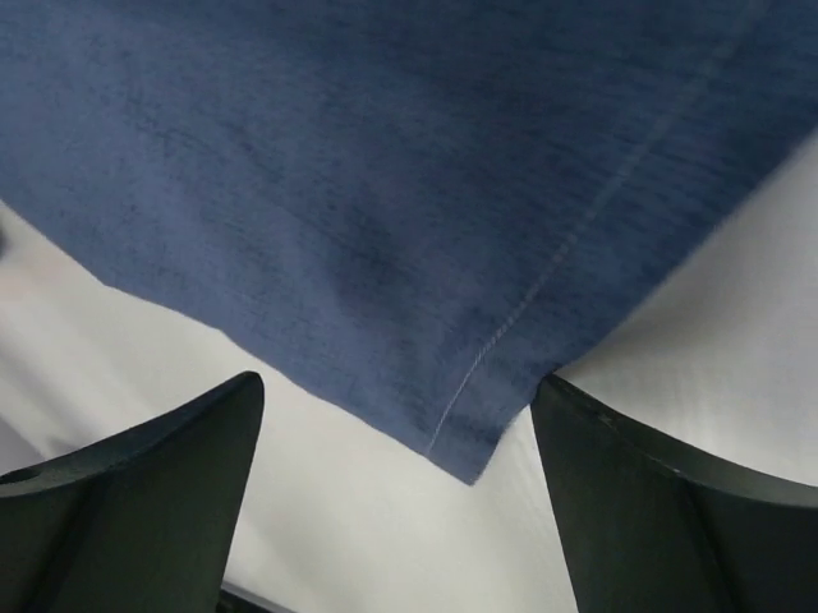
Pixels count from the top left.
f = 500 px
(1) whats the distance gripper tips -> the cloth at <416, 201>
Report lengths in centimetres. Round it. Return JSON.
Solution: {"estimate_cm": 5}
